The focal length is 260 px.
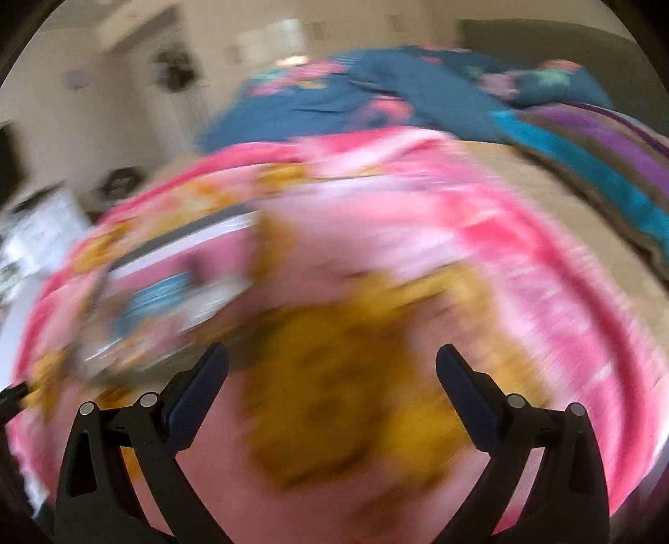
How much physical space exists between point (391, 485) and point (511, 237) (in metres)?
0.246

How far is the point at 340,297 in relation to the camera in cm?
22.0

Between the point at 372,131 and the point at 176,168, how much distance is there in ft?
3.314

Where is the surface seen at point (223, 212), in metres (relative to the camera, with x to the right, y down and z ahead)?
(-0.156, -0.089, 0.335)

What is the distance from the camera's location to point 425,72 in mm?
387

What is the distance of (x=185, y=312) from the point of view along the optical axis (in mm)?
206

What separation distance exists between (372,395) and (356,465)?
1.88 inches

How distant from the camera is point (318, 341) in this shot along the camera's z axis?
0.194 metres

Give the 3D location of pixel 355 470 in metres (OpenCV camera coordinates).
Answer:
(0.014, 0.115, 0.119)

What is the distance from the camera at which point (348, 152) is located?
16.10 inches

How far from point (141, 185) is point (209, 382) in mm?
2390

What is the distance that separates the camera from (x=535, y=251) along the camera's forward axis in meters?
0.202

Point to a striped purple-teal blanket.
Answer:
[606, 154]

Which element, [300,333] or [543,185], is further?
[543,185]

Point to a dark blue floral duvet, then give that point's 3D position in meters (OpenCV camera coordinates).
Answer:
(376, 96), at (0.098, -0.396, 0.465)

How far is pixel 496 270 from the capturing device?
20.0 centimetres

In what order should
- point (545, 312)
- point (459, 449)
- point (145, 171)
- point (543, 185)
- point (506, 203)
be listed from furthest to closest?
point (145, 171) → point (543, 185) → point (506, 203) → point (545, 312) → point (459, 449)

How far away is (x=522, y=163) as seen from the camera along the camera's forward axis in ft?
1.163

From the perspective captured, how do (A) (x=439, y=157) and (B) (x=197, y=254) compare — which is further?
(A) (x=439, y=157)
